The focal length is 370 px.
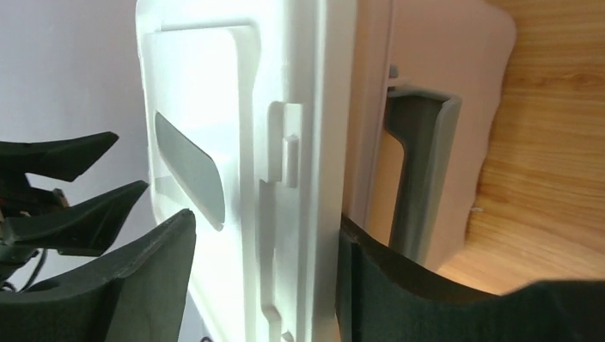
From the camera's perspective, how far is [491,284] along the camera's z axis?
0.264 metres

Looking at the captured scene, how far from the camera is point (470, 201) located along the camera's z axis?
0.837 ft

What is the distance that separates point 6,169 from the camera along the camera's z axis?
1.059 ft

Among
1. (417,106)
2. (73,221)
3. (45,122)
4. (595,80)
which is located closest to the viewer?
(417,106)

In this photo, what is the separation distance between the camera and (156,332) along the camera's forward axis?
0.097 m

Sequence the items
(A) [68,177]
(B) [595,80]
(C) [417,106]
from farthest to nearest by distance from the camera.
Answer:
(A) [68,177]
(B) [595,80]
(C) [417,106]

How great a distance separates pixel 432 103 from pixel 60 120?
687 millimetres

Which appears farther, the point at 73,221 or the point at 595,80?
the point at 73,221

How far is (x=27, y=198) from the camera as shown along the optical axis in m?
0.320

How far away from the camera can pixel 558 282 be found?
1.41 inches

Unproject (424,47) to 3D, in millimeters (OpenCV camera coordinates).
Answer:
(49, -50, 154)

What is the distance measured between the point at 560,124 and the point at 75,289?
0.789ft

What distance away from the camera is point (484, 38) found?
0.190 meters

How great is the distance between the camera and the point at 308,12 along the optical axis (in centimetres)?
9.7

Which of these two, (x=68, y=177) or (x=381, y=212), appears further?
(x=68, y=177)

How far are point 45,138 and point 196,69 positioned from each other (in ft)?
1.994

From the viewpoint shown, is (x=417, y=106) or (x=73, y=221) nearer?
(x=417, y=106)

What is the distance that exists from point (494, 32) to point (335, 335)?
169 millimetres

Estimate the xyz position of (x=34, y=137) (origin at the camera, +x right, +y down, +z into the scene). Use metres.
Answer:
(-0.468, -0.058, 0.609)

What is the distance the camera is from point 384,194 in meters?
0.154

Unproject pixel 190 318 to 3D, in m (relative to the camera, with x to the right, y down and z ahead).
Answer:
(-0.277, 0.364, 0.893)

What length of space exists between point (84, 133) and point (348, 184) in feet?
2.219

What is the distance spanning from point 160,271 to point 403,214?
9.7cm
